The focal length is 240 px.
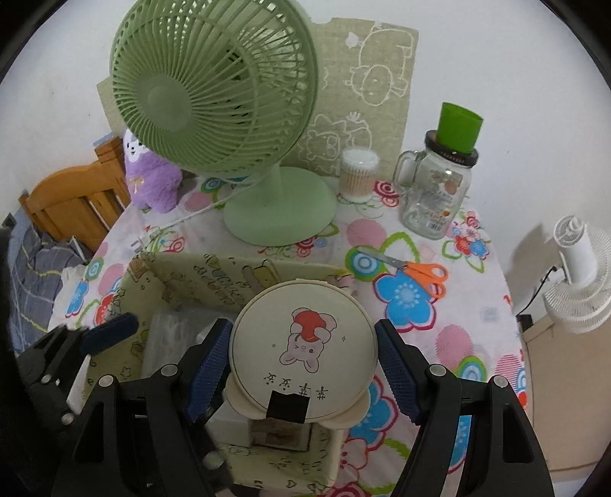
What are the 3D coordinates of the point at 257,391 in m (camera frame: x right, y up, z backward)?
(-0.021, -0.059, -0.094)

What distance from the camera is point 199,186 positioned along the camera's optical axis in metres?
0.409

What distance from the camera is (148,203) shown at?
35.1 cm

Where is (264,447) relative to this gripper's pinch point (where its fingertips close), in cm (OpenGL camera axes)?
(-3.3, -11.1, -1.4)

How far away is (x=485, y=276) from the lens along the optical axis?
10.35 inches

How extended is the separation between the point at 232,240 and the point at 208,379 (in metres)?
0.261

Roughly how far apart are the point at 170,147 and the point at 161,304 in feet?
0.512

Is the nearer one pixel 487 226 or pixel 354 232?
pixel 354 232

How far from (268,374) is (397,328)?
0.180 metres

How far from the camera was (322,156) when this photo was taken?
1.259ft

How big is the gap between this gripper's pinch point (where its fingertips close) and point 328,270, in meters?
0.052

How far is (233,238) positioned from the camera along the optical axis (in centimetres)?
32.3

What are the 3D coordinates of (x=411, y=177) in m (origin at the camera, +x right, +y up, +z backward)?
(0.148, 0.117, -0.287)

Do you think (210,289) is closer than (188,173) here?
Yes

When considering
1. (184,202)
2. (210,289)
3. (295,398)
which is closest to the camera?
(295,398)

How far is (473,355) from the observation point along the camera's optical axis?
0.203 meters

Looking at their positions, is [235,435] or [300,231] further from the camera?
[300,231]

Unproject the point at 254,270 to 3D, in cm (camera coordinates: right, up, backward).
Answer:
(-3.8, -0.6, -17.6)

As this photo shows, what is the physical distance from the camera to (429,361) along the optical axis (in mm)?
207

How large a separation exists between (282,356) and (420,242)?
0.275 metres

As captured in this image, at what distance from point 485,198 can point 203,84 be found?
0.535m

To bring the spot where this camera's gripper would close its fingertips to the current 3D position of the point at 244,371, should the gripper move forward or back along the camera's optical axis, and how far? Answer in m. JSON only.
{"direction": "back", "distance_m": 0.030}

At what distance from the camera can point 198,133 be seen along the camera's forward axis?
0.150 meters

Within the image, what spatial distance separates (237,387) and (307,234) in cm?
24.0

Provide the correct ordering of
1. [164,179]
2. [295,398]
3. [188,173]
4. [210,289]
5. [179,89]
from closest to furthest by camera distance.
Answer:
1. [295,398]
2. [179,89]
3. [210,289]
4. [164,179]
5. [188,173]

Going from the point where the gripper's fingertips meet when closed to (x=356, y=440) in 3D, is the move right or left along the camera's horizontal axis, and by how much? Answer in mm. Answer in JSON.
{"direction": "right", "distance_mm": 47}

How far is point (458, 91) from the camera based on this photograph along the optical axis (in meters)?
0.235
